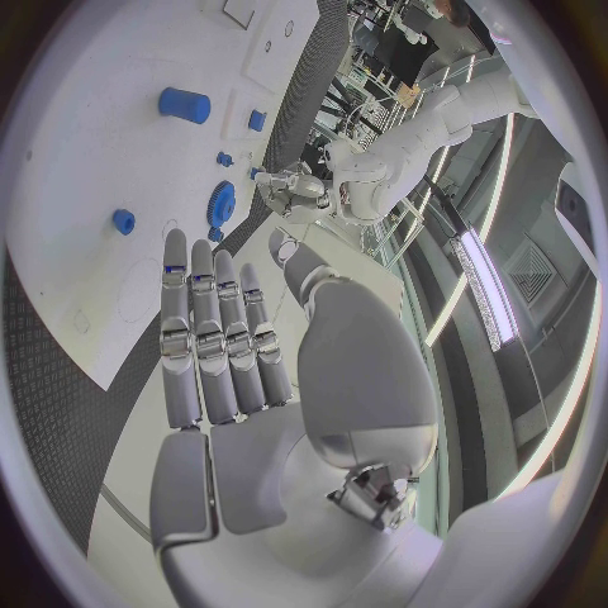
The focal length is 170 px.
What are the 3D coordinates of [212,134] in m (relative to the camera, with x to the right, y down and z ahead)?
(-0.096, -0.152, 0.142)

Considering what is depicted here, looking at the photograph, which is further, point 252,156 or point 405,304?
point 405,304

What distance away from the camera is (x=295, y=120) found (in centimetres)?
35.7

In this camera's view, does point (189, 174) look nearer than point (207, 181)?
Yes

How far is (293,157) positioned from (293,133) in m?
0.143

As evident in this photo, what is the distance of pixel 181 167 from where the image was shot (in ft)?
0.419

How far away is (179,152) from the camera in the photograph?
0.372 feet

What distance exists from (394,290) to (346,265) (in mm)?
423

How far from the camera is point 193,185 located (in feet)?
0.525

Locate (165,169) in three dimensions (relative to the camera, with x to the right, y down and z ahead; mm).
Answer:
(-119, -97, 108)

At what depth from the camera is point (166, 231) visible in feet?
0.497

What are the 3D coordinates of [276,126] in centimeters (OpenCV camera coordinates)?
(-4.4, -29.9, 28.4)

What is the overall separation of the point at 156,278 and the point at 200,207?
9.5cm

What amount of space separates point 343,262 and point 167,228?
1206 mm

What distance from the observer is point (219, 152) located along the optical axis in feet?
0.569

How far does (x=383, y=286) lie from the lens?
3.965 feet

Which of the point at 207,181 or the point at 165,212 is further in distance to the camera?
the point at 207,181

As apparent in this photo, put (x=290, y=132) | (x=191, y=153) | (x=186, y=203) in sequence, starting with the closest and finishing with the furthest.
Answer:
(x=191, y=153) → (x=186, y=203) → (x=290, y=132)

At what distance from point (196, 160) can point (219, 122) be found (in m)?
0.045

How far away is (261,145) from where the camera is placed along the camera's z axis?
266 mm

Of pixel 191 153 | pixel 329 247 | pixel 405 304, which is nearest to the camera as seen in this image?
pixel 191 153

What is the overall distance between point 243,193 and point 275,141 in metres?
0.133

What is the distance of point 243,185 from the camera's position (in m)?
0.293
